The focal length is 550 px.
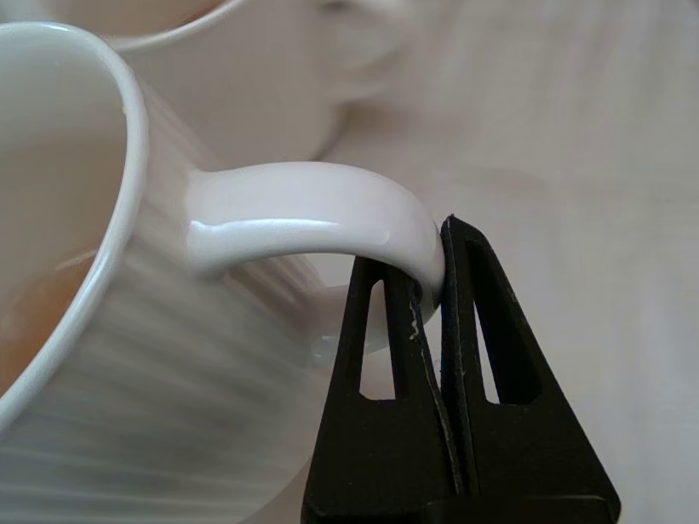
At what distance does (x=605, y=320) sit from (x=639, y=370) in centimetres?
2.1

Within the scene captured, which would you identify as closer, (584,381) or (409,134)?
(584,381)

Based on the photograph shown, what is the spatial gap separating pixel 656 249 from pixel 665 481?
84mm

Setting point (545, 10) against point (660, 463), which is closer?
point (660, 463)

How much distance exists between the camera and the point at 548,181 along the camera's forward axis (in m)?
0.221

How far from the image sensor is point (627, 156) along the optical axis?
21.9 cm

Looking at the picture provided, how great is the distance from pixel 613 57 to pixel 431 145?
92 mm

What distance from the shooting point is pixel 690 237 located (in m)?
0.204

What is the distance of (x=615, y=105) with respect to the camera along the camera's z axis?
228mm

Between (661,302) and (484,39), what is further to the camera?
(484,39)

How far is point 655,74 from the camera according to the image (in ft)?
0.751

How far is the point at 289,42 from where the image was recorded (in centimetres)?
18.1

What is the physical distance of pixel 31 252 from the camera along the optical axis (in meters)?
0.146

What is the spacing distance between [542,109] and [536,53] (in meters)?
0.030

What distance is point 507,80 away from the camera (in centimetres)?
24.1

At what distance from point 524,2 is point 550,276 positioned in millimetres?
137

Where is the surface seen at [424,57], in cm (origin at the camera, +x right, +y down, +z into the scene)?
(3.5, -9.5, 25.1)

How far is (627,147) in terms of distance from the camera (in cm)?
22.1

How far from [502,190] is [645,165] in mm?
60

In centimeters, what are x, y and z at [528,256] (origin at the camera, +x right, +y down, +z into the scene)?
(7.1, -0.2, 21.2)

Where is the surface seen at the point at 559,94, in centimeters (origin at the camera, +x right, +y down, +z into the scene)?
(9.3, -7.4, 23.4)
